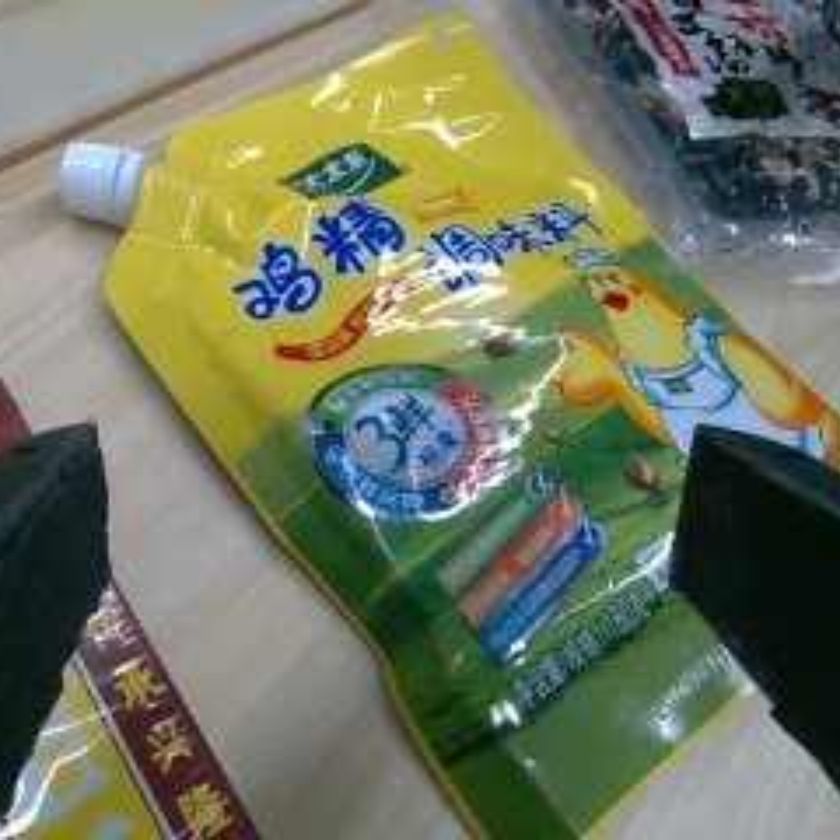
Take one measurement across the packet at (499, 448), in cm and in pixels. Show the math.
Physical size ≈ 20.0 cm
Endpoints: (201, 121), (729, 701)
Size in the image = sqrt((729 - 201)^2 + (701 - 121)^2) = 784 px
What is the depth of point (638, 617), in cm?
14.4
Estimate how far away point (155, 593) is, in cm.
15.6
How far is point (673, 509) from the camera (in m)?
0.156
